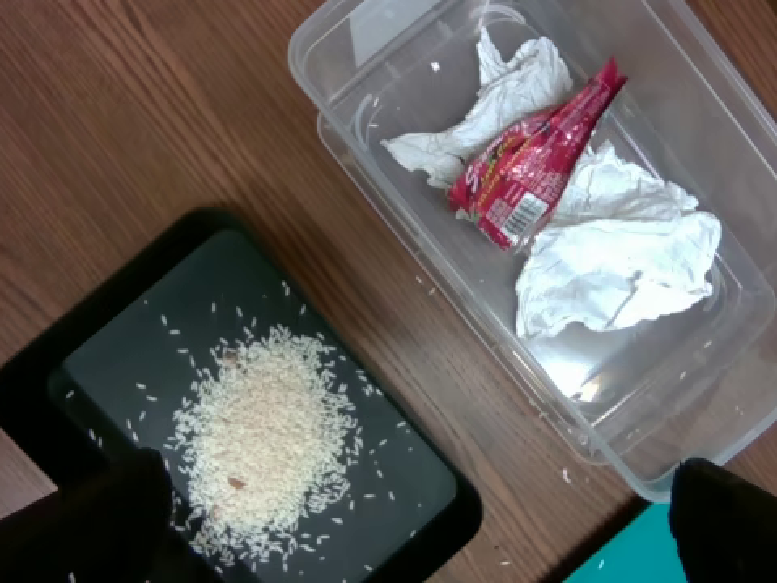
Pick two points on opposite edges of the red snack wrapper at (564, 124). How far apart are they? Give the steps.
Actual size ≈ 13.0 cm
Endpoints: (477, 228), (616, 63)
Size in pixels = √((616 − 477)² + (228 − 63)²) = 216 px
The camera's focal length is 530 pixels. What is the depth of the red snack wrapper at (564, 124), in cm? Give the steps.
Distance from the camera = focal length × actual size / size in pixels = 530 × 13.0 / 216 = 31.9 cm
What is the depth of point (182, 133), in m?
0.35
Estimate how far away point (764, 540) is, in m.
0.07
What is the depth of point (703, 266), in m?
0.36
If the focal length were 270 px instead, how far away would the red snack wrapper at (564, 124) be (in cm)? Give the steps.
Distance from the camera = focal length × actual size / size in pixels = 270 × 13.0 / 216 = 16.2 cm
